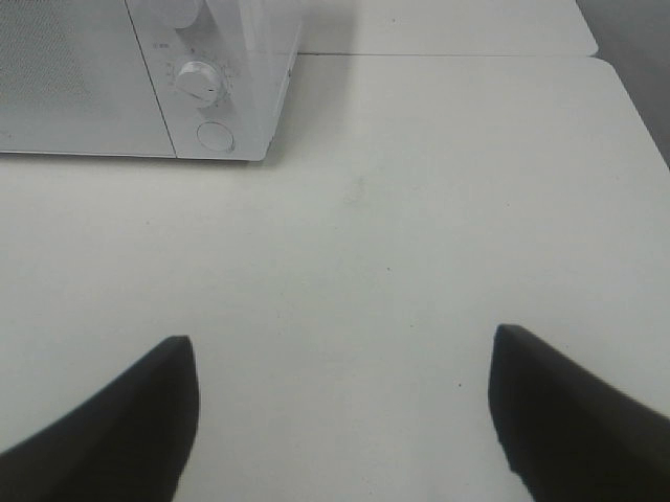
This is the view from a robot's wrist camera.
| TCP to the timer knob near <199, 81> along tool axis | 36cm |
| TCP to the microwave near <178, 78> along tool axis | 36cm |
| the round button near <215, 136> from gripper fingertips | 42cm |
| left/right shift for the microwave | Left by 13cm |
| the timer knob near <199, 81> sideways distance from gripper | Left by 11cm |
